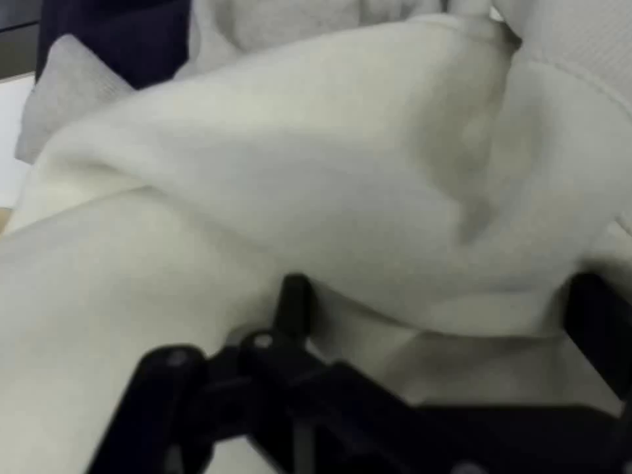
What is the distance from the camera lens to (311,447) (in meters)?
0.10

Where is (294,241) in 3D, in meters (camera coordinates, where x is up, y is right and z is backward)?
(-0.001, -0.006, -0.148)

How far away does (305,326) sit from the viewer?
0.14 meters

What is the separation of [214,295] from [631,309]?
123 millimetres

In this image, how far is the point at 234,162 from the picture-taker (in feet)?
0.50

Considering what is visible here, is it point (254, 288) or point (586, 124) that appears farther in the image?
point (254, 288)

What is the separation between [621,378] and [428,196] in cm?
7.1

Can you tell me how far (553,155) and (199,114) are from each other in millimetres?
106

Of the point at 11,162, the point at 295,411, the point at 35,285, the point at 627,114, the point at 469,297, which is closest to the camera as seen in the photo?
the point at 295,411

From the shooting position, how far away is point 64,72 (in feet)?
0.98

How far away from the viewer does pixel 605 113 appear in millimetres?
121

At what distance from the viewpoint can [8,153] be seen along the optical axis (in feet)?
1.40

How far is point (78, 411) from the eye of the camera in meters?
0.15

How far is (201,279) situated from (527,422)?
107 millimetres

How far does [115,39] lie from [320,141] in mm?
233

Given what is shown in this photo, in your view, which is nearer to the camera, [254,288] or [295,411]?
[295,411]

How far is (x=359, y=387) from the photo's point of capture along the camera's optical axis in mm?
91

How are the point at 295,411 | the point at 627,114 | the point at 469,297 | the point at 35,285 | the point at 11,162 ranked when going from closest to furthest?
1. the point at 295,411
2. the point at 627,114
3. the point at 469,297
4. the point at 35,285
5. the point at 11,162

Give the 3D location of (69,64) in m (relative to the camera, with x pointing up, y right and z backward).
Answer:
(0.103, -0.146, -0.298)

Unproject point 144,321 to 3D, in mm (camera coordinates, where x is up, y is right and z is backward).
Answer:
(-27, -54, -156)

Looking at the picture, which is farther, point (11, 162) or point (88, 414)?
point (11, 162)

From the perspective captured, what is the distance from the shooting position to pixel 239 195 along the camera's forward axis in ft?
0.49

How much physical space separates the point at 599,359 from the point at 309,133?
109 millimetres
